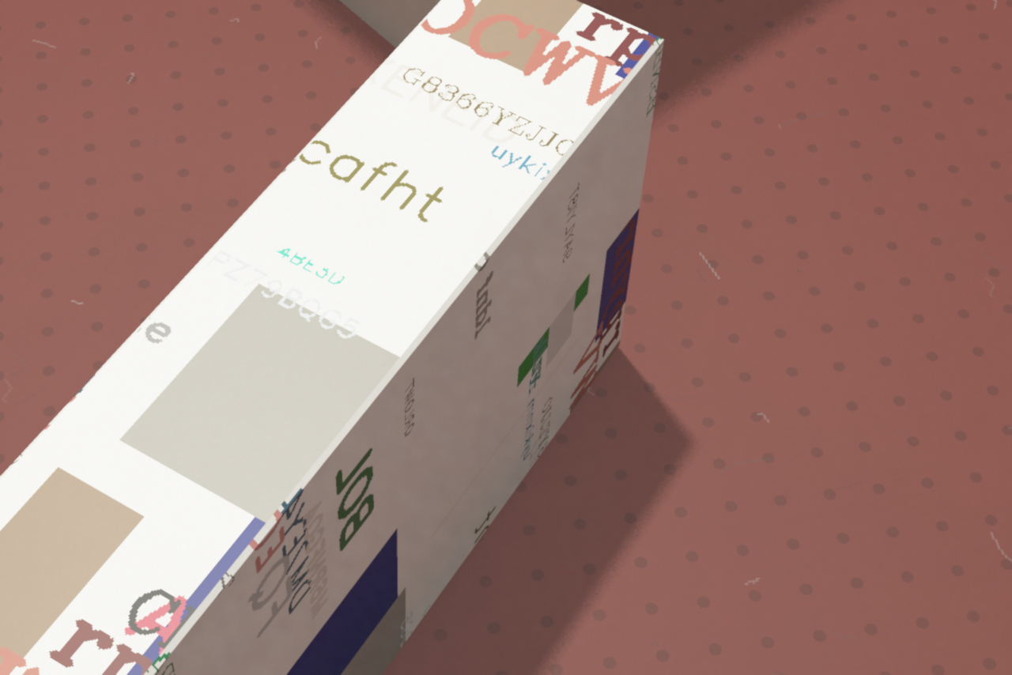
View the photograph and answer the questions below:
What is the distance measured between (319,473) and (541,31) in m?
0.097

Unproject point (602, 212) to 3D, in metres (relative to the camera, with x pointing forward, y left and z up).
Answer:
(0.350, -0.018, 0.023)

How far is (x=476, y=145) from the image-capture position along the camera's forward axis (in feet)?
1.041

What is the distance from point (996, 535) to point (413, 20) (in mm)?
176

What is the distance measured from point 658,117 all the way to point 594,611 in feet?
0.433

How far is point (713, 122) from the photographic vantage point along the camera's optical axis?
0.448 meters

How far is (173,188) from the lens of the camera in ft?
1.409

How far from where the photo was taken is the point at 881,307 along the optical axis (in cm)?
41.7

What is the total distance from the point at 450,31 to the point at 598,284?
0.063m

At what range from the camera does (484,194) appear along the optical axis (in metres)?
0.311

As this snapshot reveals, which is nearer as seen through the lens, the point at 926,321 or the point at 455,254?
the point at 455,254

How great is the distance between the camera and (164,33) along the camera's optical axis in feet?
1.504

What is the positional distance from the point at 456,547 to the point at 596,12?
10.4cm

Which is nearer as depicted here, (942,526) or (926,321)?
(942,526)

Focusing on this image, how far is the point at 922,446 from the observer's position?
0.395 m

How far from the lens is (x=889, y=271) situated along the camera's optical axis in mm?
423

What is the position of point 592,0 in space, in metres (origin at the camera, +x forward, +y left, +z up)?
(0.471, -0.021, 0.083)

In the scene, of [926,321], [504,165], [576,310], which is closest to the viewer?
[504,165]

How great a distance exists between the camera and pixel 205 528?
0.271m

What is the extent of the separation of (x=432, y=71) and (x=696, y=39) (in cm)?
15.1

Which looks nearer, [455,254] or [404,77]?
[455,254]

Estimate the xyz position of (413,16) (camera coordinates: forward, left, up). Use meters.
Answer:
(0.444, 0.021, 0.074)

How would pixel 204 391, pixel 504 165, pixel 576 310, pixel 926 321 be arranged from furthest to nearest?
1. pixel 926 321
2. pixel 576 310
3. pixel 504 165
4. pixel 204 391
